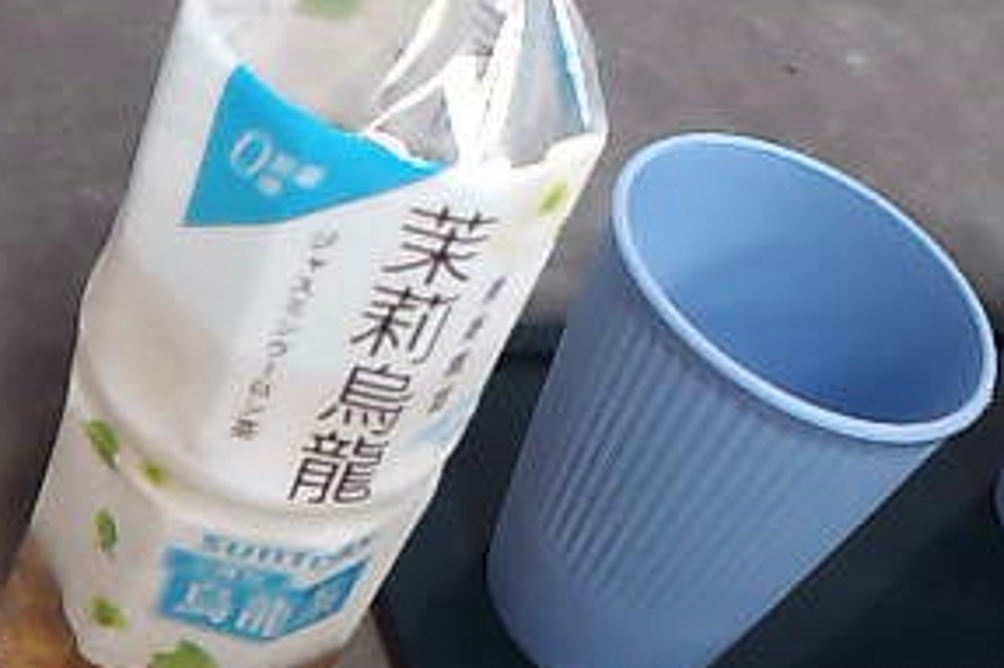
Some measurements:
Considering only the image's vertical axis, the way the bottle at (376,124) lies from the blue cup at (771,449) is up.
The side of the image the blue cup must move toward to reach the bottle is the left.
